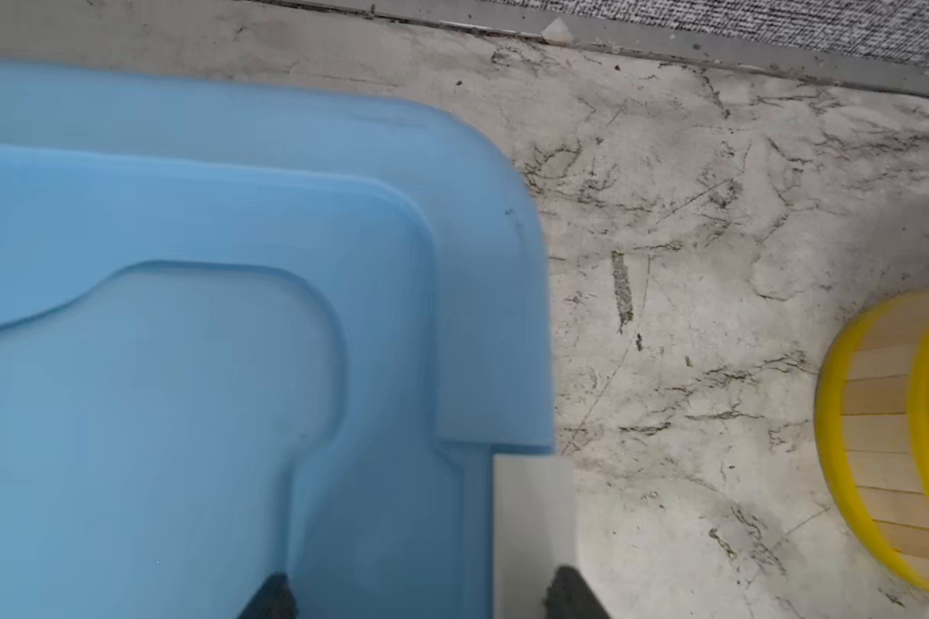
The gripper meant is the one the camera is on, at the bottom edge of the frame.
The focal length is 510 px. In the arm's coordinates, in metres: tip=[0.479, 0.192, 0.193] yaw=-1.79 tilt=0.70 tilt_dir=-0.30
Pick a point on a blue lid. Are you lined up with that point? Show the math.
Blue lid: at (125, 341)
Where the gripper would land if lowered vertically: (401, 606)
Error right in the image ≈ -0.058 m
Error up in the image ≈ 0.048 m
Image right, in the arm's axes = (cos(yaw), sin(yaw)) = (cos(-1.79), sin(-1.79)) = (-0.217, -0.976)
Image up, in the arm's axes = (-sin(yaw), cos(yaw)) = (0.976, -0.217)
Move = error right × image right + error up × image up = -0.058 × (-0.217, -0.976) + 0.048 × (0.976, -0.217) = (0.059, 0.046) m
Goal = tip + move = (0.479, 0.192) + (0.059, 0.046) = (0.538, 0.238) m
Distance to move = √(0.059² + 0.046²) = 0.075 m
Lined up (within 0.02 m)? 0.075 ≥ 0.02, so no
